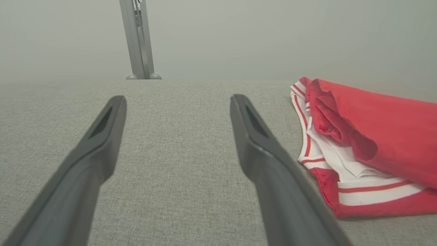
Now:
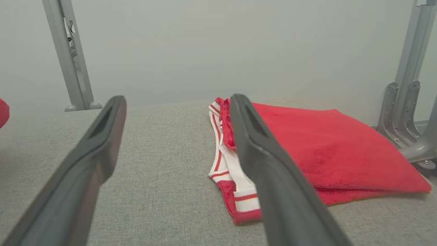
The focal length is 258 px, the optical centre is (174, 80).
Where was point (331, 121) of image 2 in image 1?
out of view
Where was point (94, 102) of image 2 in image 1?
[154, 74]
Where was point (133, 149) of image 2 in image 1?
[209, 123]
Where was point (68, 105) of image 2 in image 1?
[129, 75]
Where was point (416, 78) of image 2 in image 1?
out of view
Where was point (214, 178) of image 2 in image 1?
[306, 164]
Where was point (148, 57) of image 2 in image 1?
[213, 32]
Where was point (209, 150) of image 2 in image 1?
[294, 133]
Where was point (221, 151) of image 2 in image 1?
[310, 136]
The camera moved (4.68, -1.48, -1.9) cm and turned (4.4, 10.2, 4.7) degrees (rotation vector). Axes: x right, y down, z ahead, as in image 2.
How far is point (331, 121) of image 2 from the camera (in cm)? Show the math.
Same point in image 1: out of view, so can't triangulate
Depth by eye: about 35.5 cm
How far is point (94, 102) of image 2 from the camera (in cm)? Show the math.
Same point in image 1: (154, 74)
Lens distortion: small
Without the rotation = (154, 74) rotated by (-4.4, -10.2, -4.7) degrees = (107, 98)
Parallax in x = 107 - 94 = 13 px
Pixels from centre = 107 - 174 = -67 px
Depth = (focal length * move right - pixels from centre * move ahead) / parallax = (258 * 4.68 - (-67) * (-1.9)) / 13 = (1207.44 - 127.3) / 13 = 1080.14 / 13 = 83.1 cm
